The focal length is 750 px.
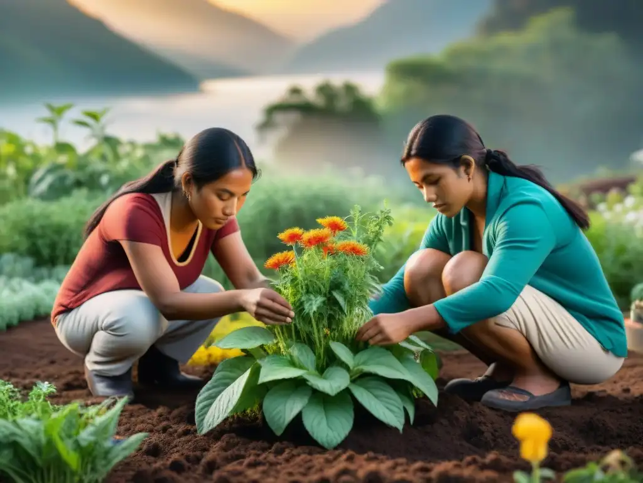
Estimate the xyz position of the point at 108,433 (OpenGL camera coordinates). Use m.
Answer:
(-0.54, -0.49, -1.91)

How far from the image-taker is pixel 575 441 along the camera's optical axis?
2402mm

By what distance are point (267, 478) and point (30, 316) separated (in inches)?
121

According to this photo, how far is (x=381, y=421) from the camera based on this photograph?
236cm

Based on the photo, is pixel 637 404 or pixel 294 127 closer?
pixel 637 404

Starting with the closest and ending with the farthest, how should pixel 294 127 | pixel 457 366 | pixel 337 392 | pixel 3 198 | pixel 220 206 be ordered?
pixel 337 392 → pixel 220 206 → pixel 457 366 → pixel 3 198 → pixel 294 127

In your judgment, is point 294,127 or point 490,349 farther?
point 294,127

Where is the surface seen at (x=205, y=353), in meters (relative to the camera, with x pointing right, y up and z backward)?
(-0.58, -0.56, -3.76)

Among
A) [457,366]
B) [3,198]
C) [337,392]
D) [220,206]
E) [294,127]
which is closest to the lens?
[337,392]

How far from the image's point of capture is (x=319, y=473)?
76.9 inches

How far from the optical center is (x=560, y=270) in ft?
8.98

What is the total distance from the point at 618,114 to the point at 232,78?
5.64 meters

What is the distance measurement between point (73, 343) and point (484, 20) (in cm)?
950

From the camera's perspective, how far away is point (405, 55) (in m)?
10.8

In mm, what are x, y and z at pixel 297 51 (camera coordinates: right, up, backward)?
(-350, 2749, -10789)

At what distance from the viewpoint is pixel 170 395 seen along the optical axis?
3.16 m

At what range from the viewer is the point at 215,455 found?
2.20m

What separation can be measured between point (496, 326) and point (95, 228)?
1691 mm

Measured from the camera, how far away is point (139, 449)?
2.33 m

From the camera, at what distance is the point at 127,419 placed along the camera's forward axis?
2.70 meters

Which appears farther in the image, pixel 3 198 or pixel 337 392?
pixel 3 198

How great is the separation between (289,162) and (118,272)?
7.42 meters

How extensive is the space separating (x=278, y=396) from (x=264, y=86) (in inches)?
336
